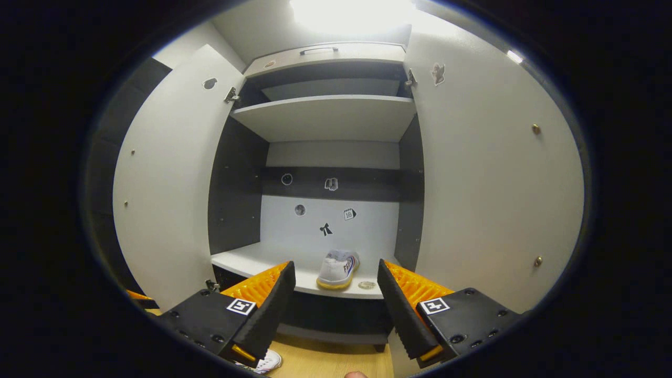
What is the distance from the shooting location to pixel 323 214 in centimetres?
53.8

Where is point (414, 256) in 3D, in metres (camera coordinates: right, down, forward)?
(0.170, 0.162, 0.321)

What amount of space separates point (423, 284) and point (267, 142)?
64.6 cm

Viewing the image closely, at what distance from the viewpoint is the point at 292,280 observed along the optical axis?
13.3 cm

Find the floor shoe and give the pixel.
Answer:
(268, 362)

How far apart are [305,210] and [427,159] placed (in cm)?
41.5

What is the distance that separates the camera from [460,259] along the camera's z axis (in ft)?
0.44

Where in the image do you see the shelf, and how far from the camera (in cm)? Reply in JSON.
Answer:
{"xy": [252, 260], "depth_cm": 36.6}

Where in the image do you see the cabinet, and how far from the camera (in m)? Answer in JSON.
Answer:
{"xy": [325, 115], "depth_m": 0.391}

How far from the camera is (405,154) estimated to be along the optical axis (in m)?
0.46

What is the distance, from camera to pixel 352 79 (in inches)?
15.78

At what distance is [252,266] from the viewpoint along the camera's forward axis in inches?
12.84

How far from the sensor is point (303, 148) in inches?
22.34

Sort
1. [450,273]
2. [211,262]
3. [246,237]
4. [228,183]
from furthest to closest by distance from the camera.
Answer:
1. [246,237]
2. [228,183]
3. [211,262]
4. [450,273]

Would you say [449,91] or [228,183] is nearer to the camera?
[449,91]

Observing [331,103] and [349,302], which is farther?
[349,302]

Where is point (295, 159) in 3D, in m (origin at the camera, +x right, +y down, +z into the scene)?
(-0.151, -0.135, 0.566)

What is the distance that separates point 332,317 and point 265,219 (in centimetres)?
43.5

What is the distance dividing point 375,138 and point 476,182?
43.9 cm

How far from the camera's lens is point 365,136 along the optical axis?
19.99 inches
